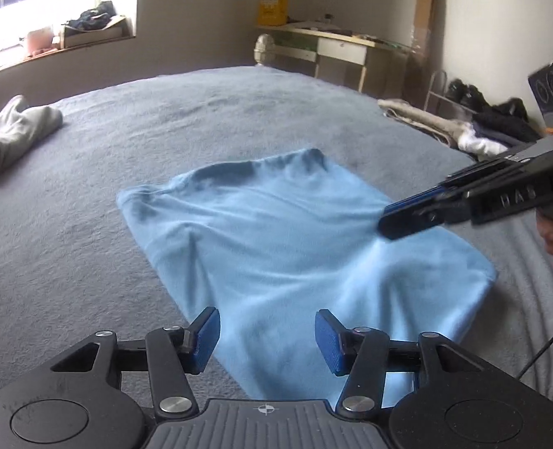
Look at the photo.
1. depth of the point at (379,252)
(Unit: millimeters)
Approx. 260 mm
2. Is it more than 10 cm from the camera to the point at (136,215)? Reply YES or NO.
YES
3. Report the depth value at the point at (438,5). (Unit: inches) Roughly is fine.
Approx. 49 in
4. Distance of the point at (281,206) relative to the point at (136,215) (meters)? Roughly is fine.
Approx. 0.14 m
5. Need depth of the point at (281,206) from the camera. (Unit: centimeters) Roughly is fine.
Approx. 30 cm
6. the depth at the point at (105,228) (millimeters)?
Approx. 263 mm
